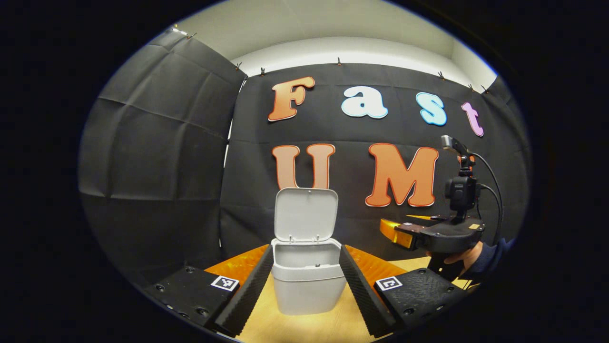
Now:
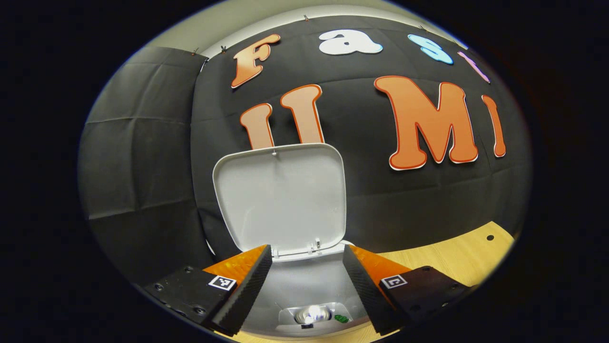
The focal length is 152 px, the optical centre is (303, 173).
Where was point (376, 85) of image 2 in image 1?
[369, 150]
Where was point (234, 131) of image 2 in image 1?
[265, 157]
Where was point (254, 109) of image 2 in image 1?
[285, 147]
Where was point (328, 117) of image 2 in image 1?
[334, 166]
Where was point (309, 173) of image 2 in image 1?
[321, 201]
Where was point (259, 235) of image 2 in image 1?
[289, 228]
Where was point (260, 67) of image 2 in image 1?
[294, 111]
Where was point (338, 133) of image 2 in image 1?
[338, 177]
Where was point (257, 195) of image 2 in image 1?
[295, 208]
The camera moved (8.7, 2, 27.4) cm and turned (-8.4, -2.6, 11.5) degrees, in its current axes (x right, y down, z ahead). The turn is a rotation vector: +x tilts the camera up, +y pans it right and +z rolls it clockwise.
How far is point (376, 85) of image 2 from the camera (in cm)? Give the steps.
Same point in image 1: (369, 150)
Lens distortion: too large to triangulate
Depth by eye ≈ 36.4 cm
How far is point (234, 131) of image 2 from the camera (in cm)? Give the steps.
Same point in image 1: (265, 157)
Lens distortion: too large to triangulate
Depth by eye ≈ 59.0 cm
